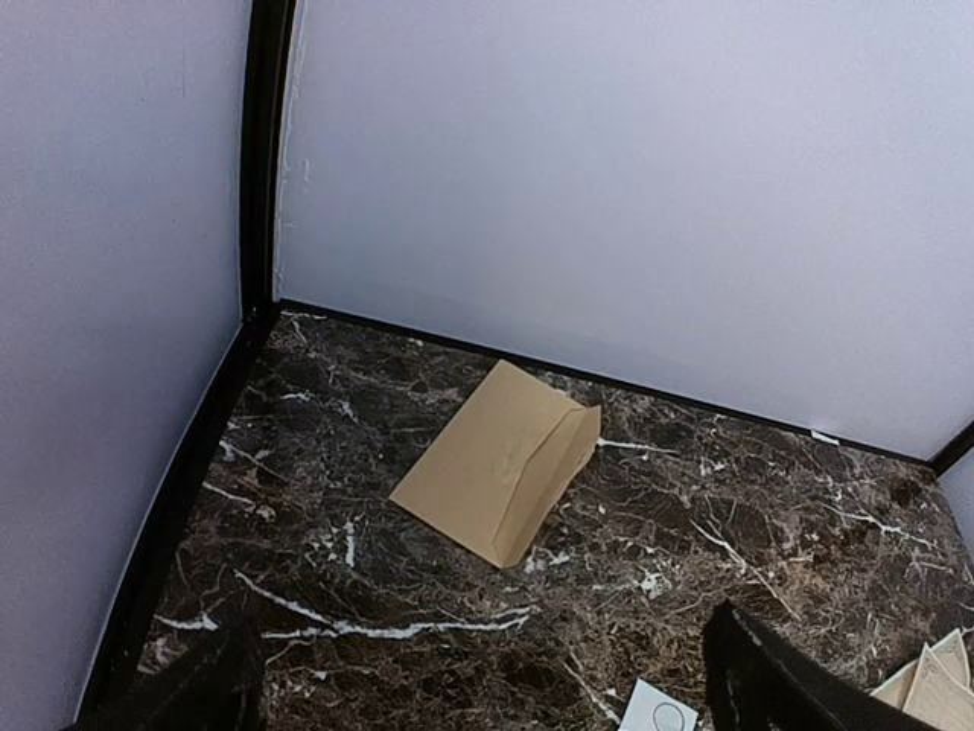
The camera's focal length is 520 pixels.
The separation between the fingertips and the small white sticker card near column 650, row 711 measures 35 cm.
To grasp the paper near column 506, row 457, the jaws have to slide right.
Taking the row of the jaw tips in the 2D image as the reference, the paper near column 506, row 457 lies above it.
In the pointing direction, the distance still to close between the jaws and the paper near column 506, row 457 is 34 cm.
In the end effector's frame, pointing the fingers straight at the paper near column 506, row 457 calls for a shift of 3 cm right and 18 cm down.
